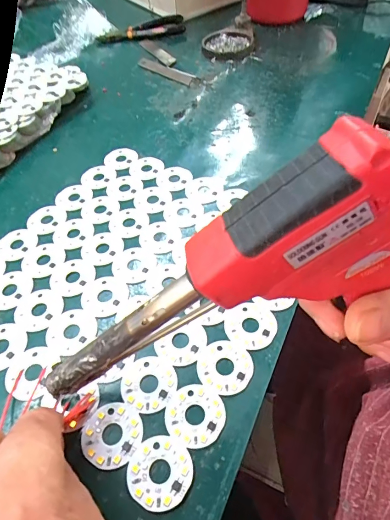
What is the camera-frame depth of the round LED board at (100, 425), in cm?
18.4
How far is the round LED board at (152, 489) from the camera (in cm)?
17.3
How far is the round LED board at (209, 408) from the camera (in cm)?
18.7
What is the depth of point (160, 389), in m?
0.197
